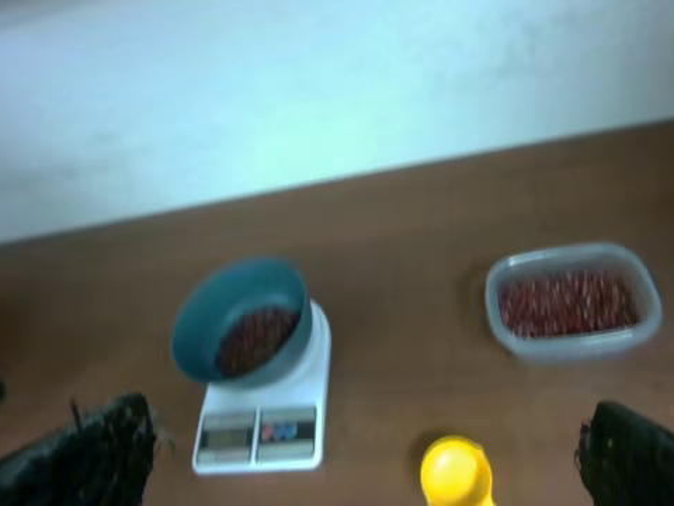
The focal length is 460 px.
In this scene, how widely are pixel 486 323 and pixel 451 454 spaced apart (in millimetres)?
170

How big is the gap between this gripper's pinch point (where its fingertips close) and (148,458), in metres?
0.05

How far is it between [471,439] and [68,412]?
1.786ft

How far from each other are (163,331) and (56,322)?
22.6 centimetres

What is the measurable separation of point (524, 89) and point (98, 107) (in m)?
0.66

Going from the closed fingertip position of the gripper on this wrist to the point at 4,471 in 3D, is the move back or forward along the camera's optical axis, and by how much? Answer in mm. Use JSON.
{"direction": "back", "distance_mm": 30}

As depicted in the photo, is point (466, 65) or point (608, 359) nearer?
point (608, 359)

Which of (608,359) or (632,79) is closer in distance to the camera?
(608,359)

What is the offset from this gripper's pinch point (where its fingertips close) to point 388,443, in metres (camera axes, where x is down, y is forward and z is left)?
(0.169, 0.389, -0.048)

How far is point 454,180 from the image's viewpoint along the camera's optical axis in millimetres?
713

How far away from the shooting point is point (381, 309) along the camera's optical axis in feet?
1.96

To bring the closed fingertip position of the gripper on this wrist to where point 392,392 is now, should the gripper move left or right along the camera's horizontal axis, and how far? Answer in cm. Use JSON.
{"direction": "right", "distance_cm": 5.7}

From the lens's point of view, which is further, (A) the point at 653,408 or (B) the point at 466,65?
(B) the point at 466,65

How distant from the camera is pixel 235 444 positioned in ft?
1.71

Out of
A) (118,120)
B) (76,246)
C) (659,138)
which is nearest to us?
(659,138)

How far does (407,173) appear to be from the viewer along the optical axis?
2.490 feet

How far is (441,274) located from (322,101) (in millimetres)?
320

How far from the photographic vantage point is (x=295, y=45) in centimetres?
63.9

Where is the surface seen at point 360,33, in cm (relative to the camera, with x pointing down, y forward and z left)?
(-29.8, 61.5, -3.3)

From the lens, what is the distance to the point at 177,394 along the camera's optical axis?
615 millimetres

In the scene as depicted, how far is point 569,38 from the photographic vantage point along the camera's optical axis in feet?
1.92

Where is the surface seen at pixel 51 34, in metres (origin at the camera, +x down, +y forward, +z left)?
(-0.306, 0.665, 0.397)

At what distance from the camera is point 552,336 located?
461 millimetres

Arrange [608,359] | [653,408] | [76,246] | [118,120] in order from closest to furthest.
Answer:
[653,408] → [608,359] → [118,120] → [76,246]

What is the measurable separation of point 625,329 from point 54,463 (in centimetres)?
49.2

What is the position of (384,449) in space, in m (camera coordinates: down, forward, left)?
(0.208, 0.481, -0.051)

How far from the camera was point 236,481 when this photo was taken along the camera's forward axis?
0.51m
